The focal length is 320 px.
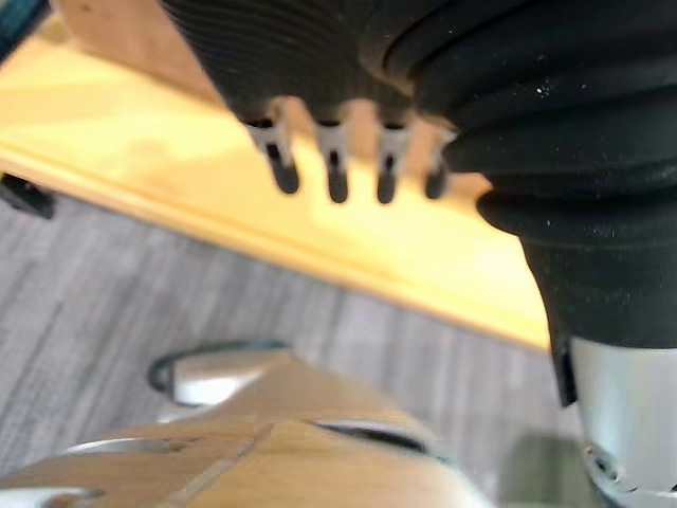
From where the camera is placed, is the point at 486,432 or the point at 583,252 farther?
the point at 486,432

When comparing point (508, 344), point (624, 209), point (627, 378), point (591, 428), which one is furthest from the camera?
point (508, 344)

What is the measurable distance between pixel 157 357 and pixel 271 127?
0.435m

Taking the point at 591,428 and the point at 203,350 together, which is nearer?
the point at 591,428

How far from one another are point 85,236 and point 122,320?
13.1 cm

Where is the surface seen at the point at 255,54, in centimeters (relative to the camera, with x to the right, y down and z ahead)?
(-2.3, -5.3, 8.0)

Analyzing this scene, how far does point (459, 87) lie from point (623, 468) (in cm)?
12.9

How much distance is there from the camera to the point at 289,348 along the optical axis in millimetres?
496

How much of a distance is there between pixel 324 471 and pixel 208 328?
409 millimetres

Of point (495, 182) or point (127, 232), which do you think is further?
point (127, 232)

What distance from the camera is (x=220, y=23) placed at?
73 mm

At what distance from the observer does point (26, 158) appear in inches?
11.38

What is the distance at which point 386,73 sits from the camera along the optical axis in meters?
0.071

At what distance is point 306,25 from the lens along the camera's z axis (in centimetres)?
7.1

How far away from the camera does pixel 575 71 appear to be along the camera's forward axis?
46 millimetres

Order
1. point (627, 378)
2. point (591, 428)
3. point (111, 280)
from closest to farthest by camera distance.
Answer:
point (627, 378)
point (591, 428)
point (111, 280)

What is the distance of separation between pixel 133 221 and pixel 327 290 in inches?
12.13

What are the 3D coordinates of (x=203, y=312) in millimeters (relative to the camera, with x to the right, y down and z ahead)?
(-214, 71, 472)

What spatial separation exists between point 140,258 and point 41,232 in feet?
0.416

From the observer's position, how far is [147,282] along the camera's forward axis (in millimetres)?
460

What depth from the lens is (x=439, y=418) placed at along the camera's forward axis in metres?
0.549

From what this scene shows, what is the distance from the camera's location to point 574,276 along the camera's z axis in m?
0.066

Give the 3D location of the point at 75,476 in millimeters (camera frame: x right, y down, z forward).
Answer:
(-100, 77, 116)
